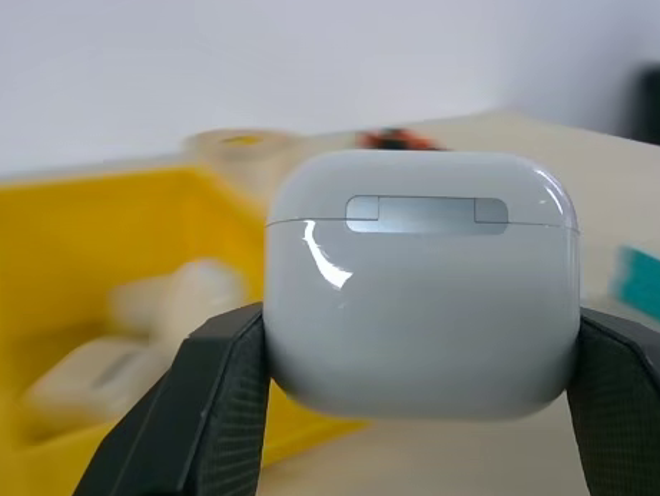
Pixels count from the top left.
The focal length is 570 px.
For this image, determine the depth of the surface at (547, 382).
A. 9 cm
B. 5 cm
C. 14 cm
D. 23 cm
A
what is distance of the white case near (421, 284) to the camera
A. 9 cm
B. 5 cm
A
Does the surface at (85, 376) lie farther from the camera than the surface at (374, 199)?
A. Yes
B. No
A
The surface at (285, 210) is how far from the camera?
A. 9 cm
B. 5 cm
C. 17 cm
A
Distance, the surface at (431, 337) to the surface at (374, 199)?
2 cm.
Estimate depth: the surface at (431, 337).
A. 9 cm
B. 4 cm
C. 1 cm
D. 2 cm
A
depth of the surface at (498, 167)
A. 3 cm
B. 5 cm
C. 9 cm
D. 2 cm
C
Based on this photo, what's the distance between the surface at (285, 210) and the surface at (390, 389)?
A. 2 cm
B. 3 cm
B
